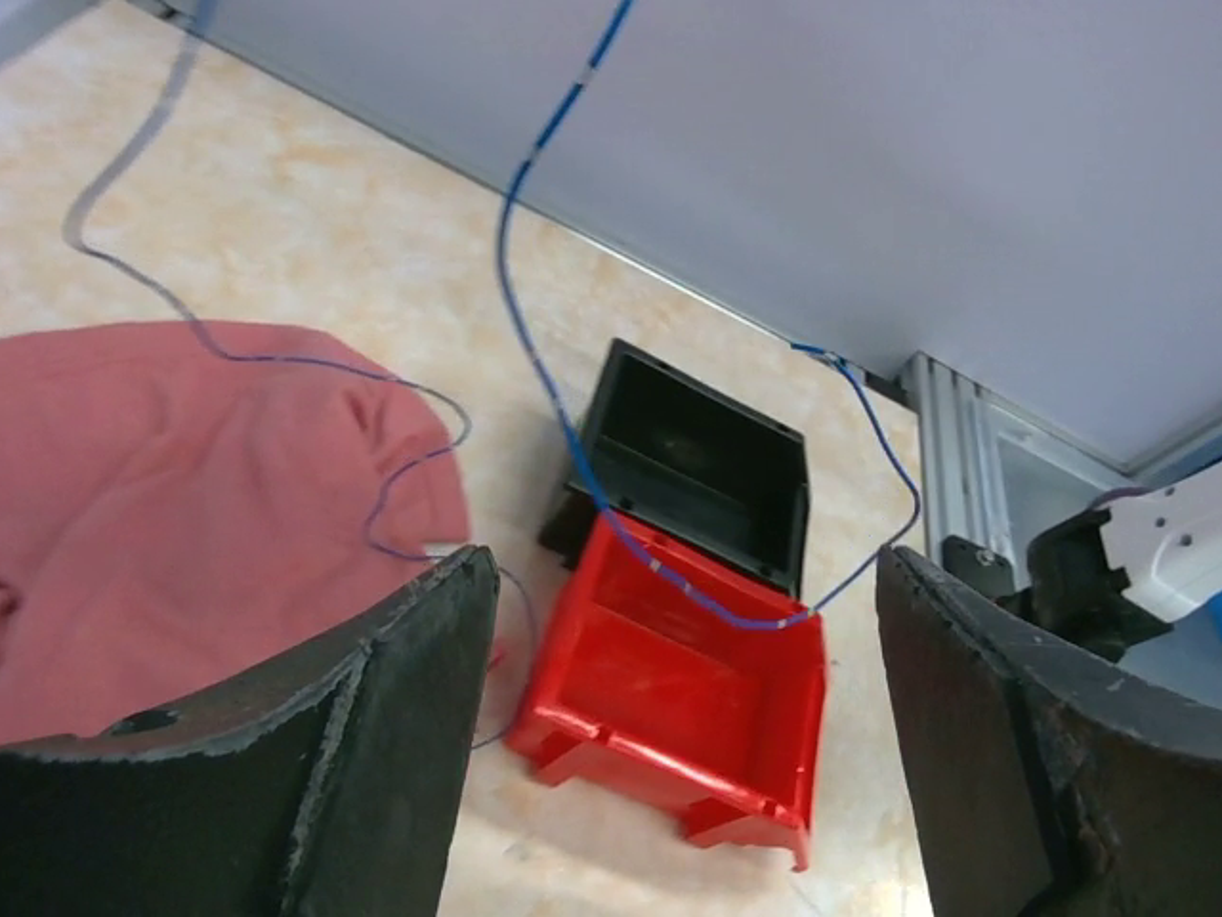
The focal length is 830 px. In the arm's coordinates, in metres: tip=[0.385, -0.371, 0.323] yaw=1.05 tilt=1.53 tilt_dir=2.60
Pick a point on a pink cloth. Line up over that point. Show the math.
Pink cloth: at (121, 482)
Where the gripper would land: (411, 881)
Offset right in the image ≈ -0.170 m
Offset up in the image ≈ 0.152 m
Image right, in the arm's axes = (cos(yaw), sin(yaw)) = (cos(1.05), sin(1.05)) = (0.498, 0.867)
Image up, in the arm's axes = (-sin(yaw), cos(yaw)) = (-0.867, 0.498)
Move = offset right · image right + offset up · image up = -0.170 · (0.498, 0.867) + 0.152 · (-0.867, 0.498) = (-0.216, -0.072) m
Goal = tip + move = (0.385, -0.371) + (-0.216, -0.072) = (0.169, -0.443) m
Distance to move = √((-0.216)² + (-0.072)²) = 0.228 m
Lined up before the move (within 0.02 m)? 0.228 ≥ 0.02, so no
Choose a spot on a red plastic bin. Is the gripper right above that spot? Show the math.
Red plastic bin: at (673, 698)
Where the gripper would land: (411, 881)
Offset right in the image ≈ 0.131 m
Offset up in the image ≈ 0.110 m
Image right, in the arm's axes = (cos(yaw), sin(yaw)) = (cos(1.05), sin(1.05)) = (0.498, 0.867)
Image up, in the arm's axes = (-sin(yaw), cos(yaw)) = (-0.867, 0.498)
Move = offset right · image right + offset up · image up = 0.131 · (0.498, 0.867) + 0.110 · (-0.867, 0.498) = (-0.030, 0.168) m
Goal = tip + move = (0.385, -0.371) + (-0.030, 0.168) = (0.355, -0.203) m
Distance to move = √((-0.030)² + 0.168²) = 0.171 m
Lined up (within 0.02 m)? 0.171 ≥ 0.02, so no
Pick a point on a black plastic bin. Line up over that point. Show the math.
Black plastic bin: at (695, 459)
Where the gripper would land: (411, 881)
Offset right in the image ≈ 0.135 m
Offset up in the image ≈ 0.270 m
Image right, in the arm's axes = (cos(yaw), sin(yaw)) = (cos(1.05), sin(1.05)) = (0.498, 0.867)
Image up, in the arm's axes = (-sin(yaw), cos(yaw)) = (-0.867, 0.498)
Move = offset right · image right + offset up · image up = 0.135 · (0.498, 0.867) + 0.270 · (-0.867, 0.498) = (-0.167, 0.252) m
Goal = tip + move = (0.385, -0.371) + (-0.167, 0.252) = (0.218, -0.119) m
Distance to move = √((-0.167)² + 0.252²) = 0.302 m
Lined up before the move (within 0.02 m)? 0.302 ≥ 0.02, so no
